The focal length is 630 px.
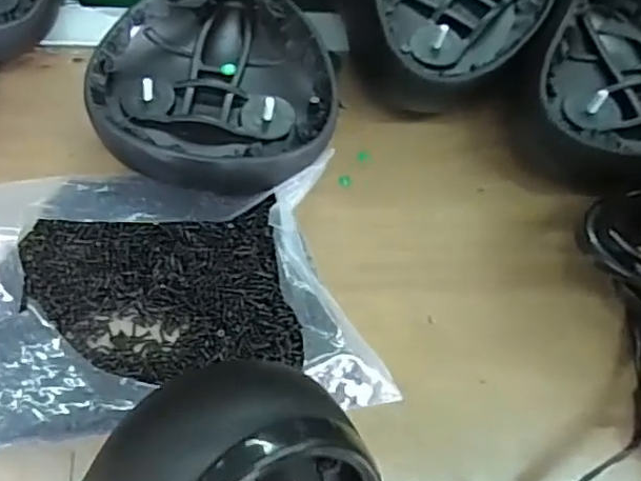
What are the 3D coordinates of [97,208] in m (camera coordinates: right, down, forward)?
(-0.167, -0.024, 0.452)

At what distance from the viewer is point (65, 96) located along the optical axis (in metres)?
0.506

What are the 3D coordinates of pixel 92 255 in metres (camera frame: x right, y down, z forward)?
(-0.170, 0.011, 0.447)

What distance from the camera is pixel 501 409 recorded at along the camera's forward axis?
0.490 metres

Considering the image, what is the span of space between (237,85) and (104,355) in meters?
0.220

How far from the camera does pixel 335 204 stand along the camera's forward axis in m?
0.522

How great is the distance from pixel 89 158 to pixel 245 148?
0.141m

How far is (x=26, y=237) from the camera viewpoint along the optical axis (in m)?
0.439

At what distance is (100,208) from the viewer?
0.453 m

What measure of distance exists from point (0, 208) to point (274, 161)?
0.202 metres

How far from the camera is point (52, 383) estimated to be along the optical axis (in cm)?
39.4

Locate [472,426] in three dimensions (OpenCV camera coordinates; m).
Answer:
(0.101, 0.134, 0.475)

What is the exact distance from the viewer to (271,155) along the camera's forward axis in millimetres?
448

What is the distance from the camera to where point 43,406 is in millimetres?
389

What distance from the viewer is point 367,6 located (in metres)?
0.521

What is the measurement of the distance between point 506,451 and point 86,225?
1.130 feet

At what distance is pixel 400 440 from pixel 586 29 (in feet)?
1.145
